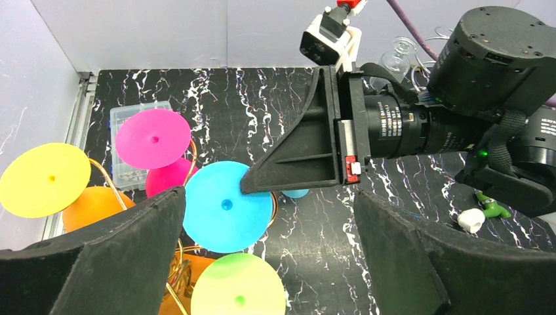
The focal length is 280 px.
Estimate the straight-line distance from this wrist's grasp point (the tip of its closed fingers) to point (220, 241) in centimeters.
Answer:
9.6

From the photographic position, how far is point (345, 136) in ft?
0.718

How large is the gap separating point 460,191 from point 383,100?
631mm

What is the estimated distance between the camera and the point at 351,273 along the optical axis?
0.583m

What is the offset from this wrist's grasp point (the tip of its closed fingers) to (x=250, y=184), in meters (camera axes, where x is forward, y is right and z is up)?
(0.085, -0.016, -0.002)

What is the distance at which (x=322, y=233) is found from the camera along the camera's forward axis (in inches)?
24.30

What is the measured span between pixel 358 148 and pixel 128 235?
0.169m

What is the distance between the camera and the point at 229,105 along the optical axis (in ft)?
2.472

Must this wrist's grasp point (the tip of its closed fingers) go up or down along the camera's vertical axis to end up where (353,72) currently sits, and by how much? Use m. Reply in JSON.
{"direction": "up", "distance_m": 0.085}

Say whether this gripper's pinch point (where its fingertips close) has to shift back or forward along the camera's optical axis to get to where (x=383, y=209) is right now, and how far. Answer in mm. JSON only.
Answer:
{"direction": "back", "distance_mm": 38}

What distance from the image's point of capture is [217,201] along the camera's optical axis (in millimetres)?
231

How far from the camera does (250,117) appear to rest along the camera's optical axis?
0.743 m

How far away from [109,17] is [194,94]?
9.96 inches

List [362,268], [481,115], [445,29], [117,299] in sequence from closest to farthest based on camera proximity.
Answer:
[117,299] → [481,115] → [362,268] → [445,29]

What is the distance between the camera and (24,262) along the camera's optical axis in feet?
0.176

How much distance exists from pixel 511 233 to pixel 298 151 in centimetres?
72.9

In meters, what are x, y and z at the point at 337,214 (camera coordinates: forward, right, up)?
(0.642, 0.146, -0.123)

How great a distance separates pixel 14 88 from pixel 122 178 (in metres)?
0.253

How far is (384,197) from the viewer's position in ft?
2.227

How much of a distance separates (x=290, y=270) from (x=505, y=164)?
1.460 feet

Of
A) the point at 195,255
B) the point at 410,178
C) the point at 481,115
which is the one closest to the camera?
the point at 481,115

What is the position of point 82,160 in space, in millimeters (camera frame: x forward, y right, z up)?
(271, -183, 0)

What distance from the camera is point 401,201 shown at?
68.0cm

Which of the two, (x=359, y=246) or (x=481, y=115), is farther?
(x=359, y=246)

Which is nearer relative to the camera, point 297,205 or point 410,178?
point 297,205

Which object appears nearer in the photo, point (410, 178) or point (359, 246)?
point (359, 246)

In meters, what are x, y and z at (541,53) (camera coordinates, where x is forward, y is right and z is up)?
(0.165, 0.158, 0.063)
